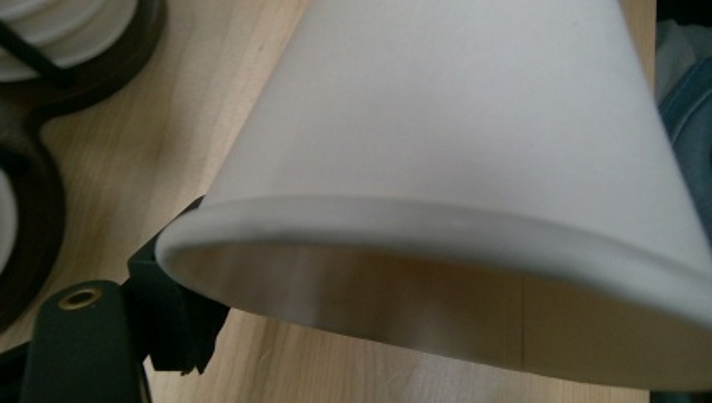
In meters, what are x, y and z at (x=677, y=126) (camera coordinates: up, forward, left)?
(0.045, 0.217, -0.192)

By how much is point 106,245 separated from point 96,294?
10.6cm

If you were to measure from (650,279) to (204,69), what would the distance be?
0.18 meters

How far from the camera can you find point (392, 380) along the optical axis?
154 millimetres

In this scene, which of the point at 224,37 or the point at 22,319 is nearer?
the point at 22,319

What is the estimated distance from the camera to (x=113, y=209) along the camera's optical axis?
147 mm

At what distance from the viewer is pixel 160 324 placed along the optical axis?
0.06 meters

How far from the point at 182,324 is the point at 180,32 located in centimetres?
15.3

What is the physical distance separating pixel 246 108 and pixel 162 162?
43mm

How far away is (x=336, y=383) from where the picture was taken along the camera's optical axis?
5.89 inches

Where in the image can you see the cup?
(471, 126)

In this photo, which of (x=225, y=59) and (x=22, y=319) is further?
(x=225, y=59)

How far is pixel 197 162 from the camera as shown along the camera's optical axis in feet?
0.52

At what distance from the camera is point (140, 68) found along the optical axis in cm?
15.8

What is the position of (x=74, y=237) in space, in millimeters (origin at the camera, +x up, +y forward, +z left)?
(-14, 142, 111)

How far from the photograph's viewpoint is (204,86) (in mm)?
164

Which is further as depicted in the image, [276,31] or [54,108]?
[276,31]

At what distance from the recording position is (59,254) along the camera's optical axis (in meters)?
0.14
